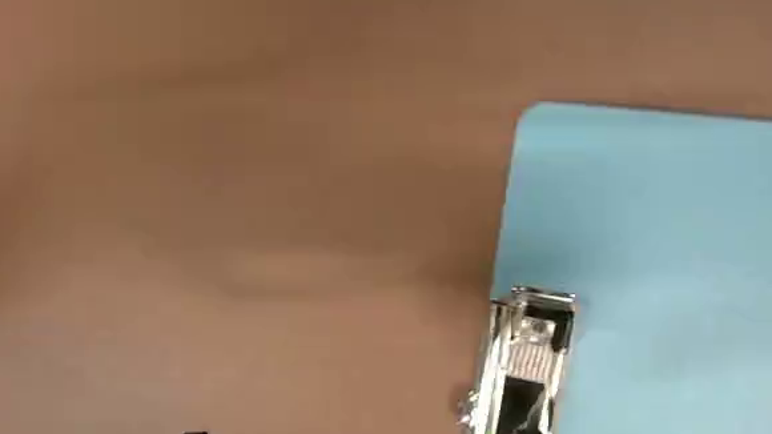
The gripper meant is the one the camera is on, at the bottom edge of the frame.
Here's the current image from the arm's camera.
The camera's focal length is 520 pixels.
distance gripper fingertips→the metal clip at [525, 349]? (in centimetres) 6.8
